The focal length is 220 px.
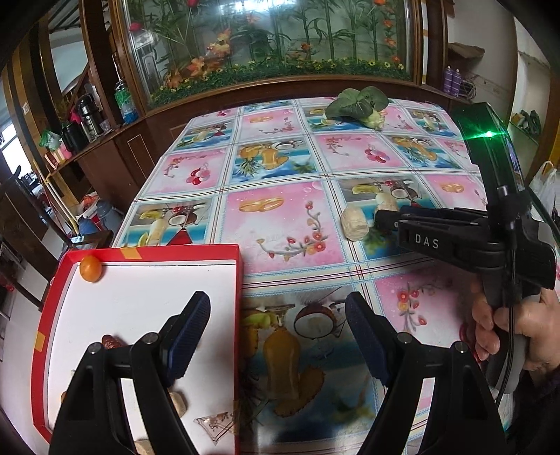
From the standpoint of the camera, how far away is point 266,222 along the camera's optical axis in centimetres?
23.7

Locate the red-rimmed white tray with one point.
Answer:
(234, 313)

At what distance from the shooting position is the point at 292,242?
214 millimetres

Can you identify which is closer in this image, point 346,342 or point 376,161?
point 346,342

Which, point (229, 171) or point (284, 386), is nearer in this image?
point (284, 386)

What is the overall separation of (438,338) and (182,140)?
0.544 meters

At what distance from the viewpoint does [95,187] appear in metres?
1.136

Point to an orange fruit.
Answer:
(91, 268)

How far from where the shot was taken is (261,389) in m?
0.124

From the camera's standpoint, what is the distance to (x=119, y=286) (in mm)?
179

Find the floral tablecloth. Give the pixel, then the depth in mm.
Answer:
(280, 223), 232 mm

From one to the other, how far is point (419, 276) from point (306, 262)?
111mm

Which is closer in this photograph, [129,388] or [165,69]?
[129,388]

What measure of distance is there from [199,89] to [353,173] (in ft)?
3.841

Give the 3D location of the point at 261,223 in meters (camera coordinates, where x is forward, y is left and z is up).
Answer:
(0.236, 0.020, 0.005)

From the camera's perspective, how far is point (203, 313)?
0.331ft

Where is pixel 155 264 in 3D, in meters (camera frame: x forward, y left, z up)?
(0.196, 0.129, -0.037)

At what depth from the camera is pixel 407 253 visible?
18.7 centimetres

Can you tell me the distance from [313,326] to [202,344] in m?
0.089

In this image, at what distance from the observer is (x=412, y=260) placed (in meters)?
0.182
